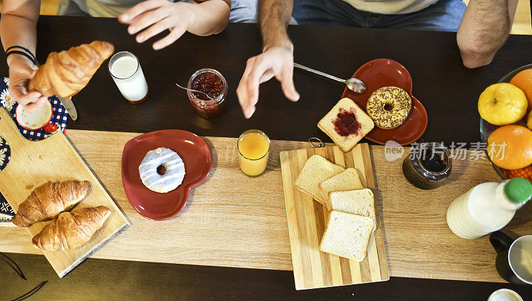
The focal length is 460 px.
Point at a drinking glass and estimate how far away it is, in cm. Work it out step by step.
Pixel: (128, 76)
Edges: (117, 52), (141, 102)
Size in pixels = √((141 − 117)² + (102 − 52)²) = 55 px
Actual size ≈ 11.2 cm
Distance from the camera = focal length × actual size ÷ size in pixels = 460 × 11.2 ÷ 55 = 93.7 cm
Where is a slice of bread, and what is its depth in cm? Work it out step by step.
Pixel: (346, 124)
Edges: (318, 127), (372, 121)
Size in pixels = √((372 − 318)² + (127 − 121)²) = 54 px
Actual size ≈ 11.3 cm
Distance from the camera = focal length × actual size ÷ size in pixels = 460 × 11.3 ÷ 54 = 96.3 cm
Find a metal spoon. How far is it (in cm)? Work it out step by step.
Pixel: (349, 82)
Edges: (294, 64), (366, 88)
Size in pixels = √((366 − 294)² + (88 − 64)²) = 76 px
Actual size ≈ 16.4 cm
Distance from the camera = focal length × actual size ÷ size in pixels = 460 × 16.4 ÷ 76 = 99.3 cm
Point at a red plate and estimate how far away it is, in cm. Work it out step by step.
Pixel: (177, 196)
Edges: (132, 206), (197, 135)
Size in pixels = √((197 − 132)² + (206 − 135)²) = 96 px
Actual size ≈ 19.7 cm
Distance from the camera = focal length × actual size ÷ size in pixels = 460 × 19.7 ÷ 96 = 94.4 cm
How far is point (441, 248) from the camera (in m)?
0.911
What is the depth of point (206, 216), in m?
0.929
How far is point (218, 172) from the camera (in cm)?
96.0
